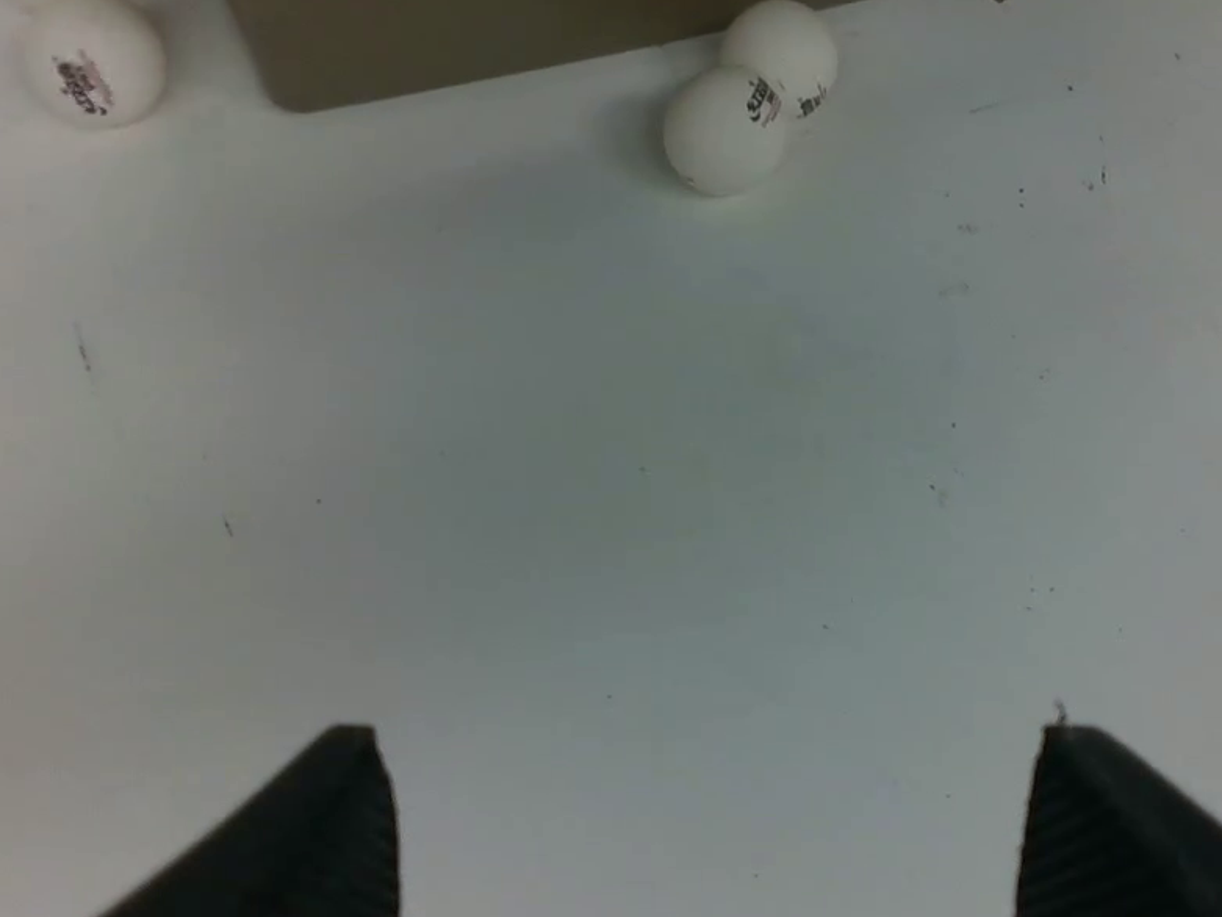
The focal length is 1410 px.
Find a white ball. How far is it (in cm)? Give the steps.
Location: (776, 36)
Edges: (739, 15), (833, 84)
Apparent size = sqrt((833 - 739)**2 + (84 - 15)**2) = 117 px
Actual size ~ 3.8 cm
Depth = focal length * actual size / apparent size = 1410 * 3.8 / 117 = 45.8 cm
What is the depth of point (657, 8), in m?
0.47
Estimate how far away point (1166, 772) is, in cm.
37.4
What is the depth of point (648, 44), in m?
0.49
